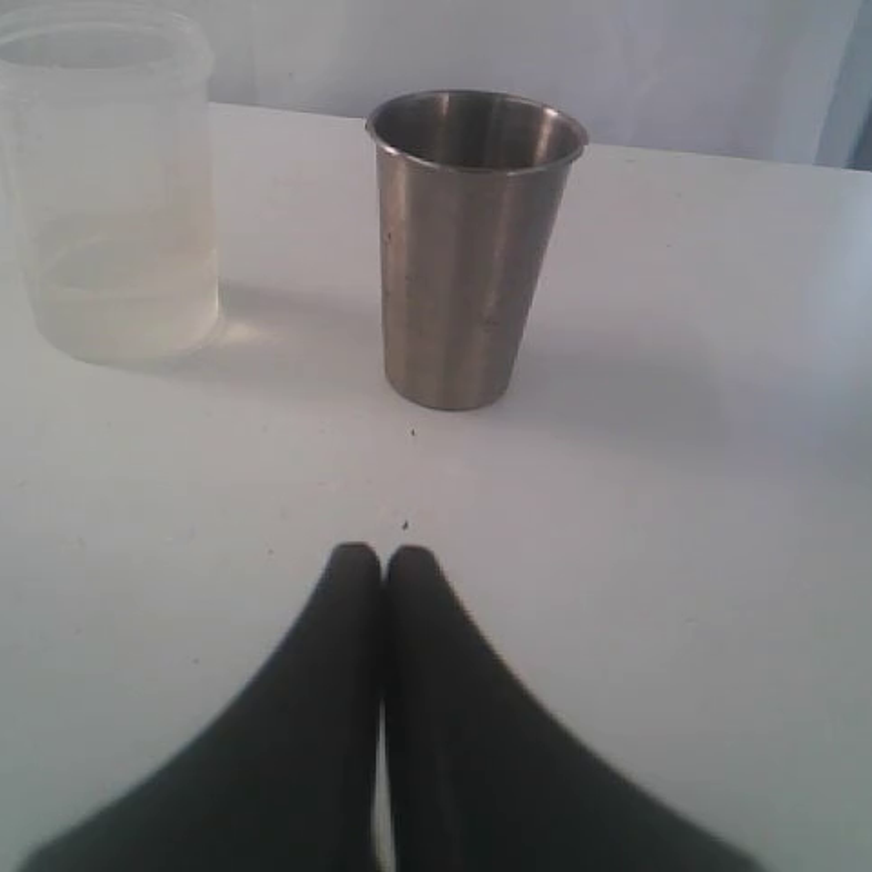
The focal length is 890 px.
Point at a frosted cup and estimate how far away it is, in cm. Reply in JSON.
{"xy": [95, 86], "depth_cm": 35.4}
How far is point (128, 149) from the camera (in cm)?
37.3
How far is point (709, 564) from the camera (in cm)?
34.5
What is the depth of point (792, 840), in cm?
25.8
